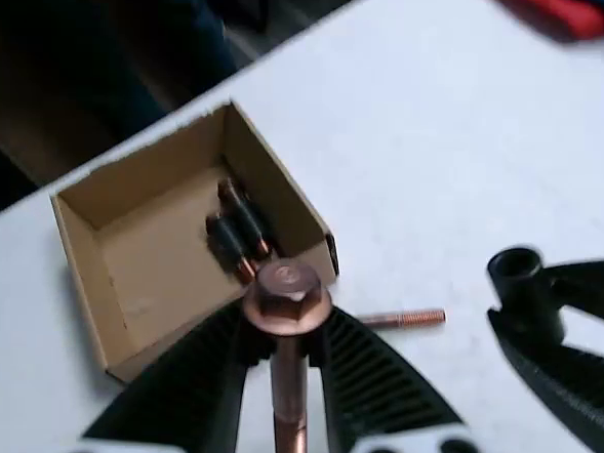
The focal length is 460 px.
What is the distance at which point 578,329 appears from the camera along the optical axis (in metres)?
0.278

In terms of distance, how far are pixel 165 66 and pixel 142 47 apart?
7.0 cm

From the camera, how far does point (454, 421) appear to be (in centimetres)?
8.5

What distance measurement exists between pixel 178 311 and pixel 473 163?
24.4 cm

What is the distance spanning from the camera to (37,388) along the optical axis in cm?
31.5

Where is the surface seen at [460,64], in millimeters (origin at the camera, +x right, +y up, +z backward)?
(140, 143, -410)

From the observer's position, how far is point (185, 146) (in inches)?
14.43

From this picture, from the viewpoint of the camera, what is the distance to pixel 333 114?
1.331 ft

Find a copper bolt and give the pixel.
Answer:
[287, 376]

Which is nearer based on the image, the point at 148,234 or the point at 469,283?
the point at 469,283

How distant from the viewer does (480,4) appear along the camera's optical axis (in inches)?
17.55

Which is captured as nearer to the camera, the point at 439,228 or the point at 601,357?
the point at 601,357

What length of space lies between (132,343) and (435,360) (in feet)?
0.654

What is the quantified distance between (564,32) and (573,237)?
0.683 ft

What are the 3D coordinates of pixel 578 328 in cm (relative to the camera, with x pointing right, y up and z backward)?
(16.7, -6.2, -27.8)

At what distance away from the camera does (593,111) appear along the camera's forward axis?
1.175 ft

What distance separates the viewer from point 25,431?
0.983 feet

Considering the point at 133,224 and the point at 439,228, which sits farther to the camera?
the point at 133,224
